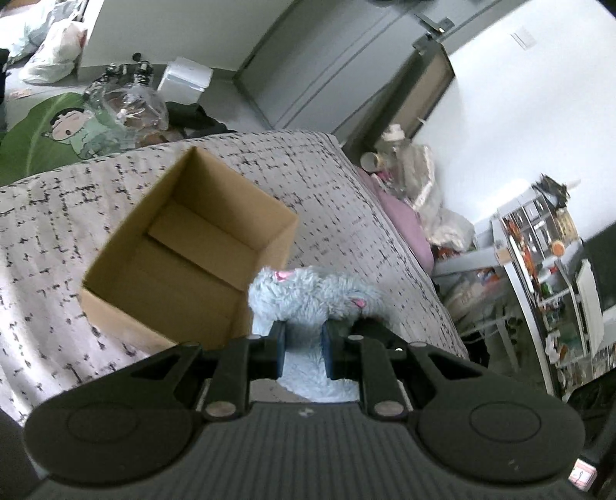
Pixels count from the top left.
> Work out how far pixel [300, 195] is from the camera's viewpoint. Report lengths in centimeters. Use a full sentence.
From the viewpoint of this photo, pixel [300, 195] is 50.8 centimeters away.
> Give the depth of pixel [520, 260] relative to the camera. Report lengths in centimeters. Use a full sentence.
Along the camera's viewing axis, pixel [520, 260] is 61.6 centimeters out.
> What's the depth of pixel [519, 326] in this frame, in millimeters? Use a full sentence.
Looking through the camera, pixel [519, 326] is about 862 millimeters away.
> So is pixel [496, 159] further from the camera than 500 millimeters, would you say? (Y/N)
Y
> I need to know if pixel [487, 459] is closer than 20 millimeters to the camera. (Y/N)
N
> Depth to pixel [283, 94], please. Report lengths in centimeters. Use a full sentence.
From the lens, pixel [283, 94] is about 128.5 centimeters away.
